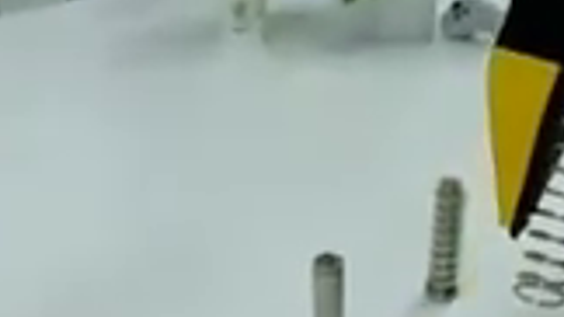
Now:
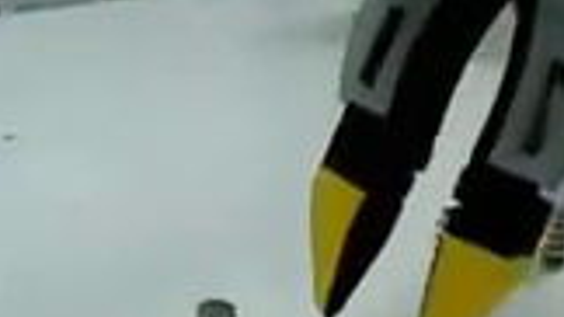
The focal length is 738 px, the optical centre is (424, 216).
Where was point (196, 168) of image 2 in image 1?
[50, 216]
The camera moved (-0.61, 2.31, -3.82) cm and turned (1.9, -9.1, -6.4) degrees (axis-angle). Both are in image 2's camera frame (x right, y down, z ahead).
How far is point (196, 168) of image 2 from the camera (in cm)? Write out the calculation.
In image 1: (50, 216)
Lens distortion: too large to triangulate
Estimated depth ≈ 46.5 cm
